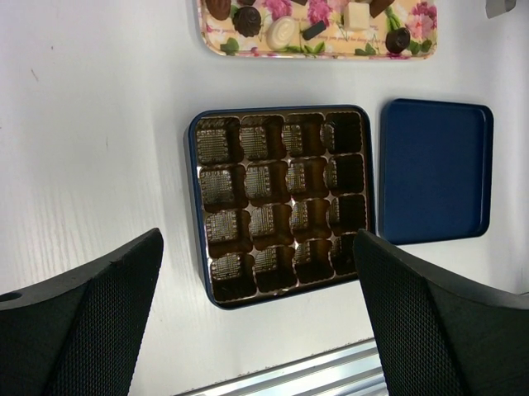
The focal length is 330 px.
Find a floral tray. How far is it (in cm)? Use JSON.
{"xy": [336, 43], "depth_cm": 37.2}
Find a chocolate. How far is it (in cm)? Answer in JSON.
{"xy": [246, 18], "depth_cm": 33.0}
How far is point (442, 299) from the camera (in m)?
0.078
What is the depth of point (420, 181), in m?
0.428
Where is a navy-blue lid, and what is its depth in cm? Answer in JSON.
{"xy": [436, 143], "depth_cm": 43.2}
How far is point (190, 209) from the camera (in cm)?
33.5
